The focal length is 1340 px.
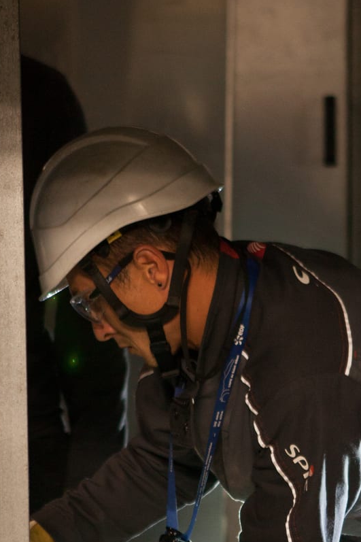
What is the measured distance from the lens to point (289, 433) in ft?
6.82

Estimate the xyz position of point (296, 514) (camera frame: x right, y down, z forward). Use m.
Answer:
(0.18, 0.38, 2.06)

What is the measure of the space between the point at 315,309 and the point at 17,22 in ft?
2.17

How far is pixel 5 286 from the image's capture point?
2.10m

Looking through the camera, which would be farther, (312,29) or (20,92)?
(312,29)

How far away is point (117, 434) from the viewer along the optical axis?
3.81 m

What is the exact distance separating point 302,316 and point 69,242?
401mm

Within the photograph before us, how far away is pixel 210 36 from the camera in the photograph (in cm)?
406

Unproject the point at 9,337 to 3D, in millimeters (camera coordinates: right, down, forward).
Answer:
(-265, 105, 2109)

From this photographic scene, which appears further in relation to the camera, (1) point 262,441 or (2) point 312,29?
(2) point 312,29

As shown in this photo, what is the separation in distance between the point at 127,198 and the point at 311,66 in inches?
94.2

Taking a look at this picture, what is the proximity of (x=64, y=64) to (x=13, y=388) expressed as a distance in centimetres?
216

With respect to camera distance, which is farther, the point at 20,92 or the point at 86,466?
the point at 86,466

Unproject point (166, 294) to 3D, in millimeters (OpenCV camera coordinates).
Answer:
(-23, 40, 2250)

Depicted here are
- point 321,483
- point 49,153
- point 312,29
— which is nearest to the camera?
point 321,483

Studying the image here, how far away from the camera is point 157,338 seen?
2.25m

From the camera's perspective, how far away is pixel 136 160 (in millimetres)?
2203

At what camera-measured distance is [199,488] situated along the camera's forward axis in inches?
90.6

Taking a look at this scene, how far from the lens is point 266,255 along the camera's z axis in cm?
235

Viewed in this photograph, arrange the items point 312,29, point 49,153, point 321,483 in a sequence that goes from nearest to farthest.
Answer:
point 321,483 → point 49,153 → point 312,29

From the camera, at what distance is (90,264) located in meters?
2.23

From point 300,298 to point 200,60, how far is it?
76.4 inches

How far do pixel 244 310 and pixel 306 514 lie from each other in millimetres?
368
